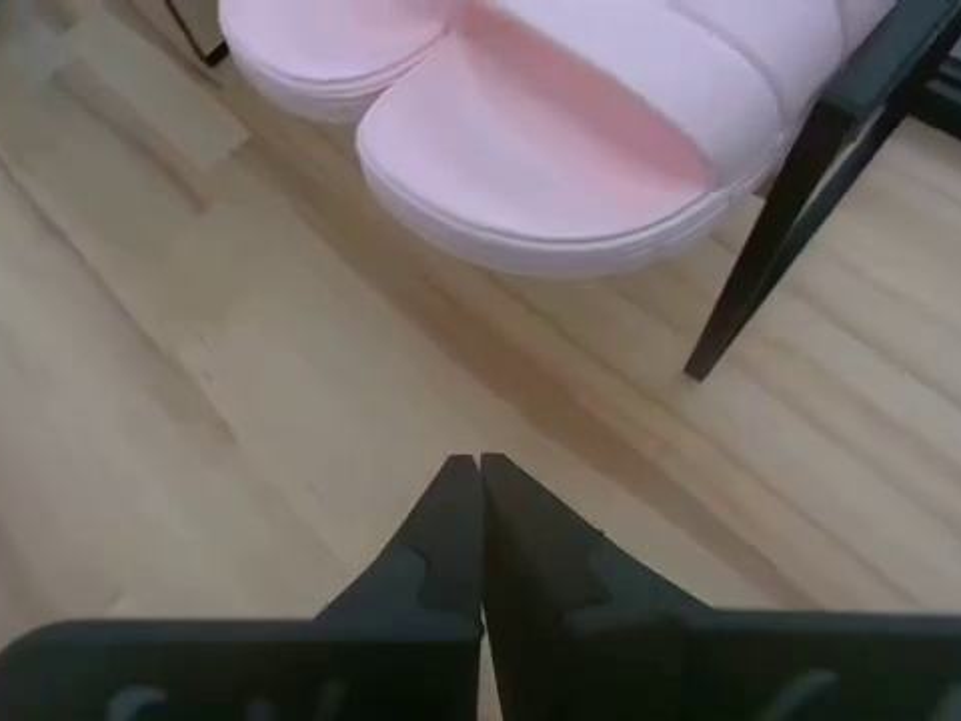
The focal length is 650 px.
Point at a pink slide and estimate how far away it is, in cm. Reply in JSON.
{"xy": [591, 119], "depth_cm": 17.5}
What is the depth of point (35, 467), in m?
0.363
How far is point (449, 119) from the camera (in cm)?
18.7
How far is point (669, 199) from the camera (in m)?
0.168
